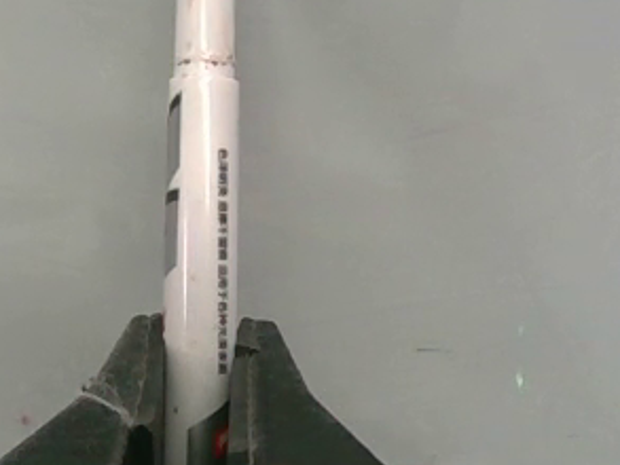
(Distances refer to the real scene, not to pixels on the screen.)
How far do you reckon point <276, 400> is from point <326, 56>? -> Approximately 0.069 m.
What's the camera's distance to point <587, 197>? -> Approximately 0.173 m.
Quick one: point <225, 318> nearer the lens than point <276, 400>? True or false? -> False.
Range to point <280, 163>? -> Approximately 0.169 m.
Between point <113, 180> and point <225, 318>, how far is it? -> Approximately 0.060 m.
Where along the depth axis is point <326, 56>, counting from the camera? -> Approximately 0.152 m.
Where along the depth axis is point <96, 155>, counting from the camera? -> Approximately 0.168 m.
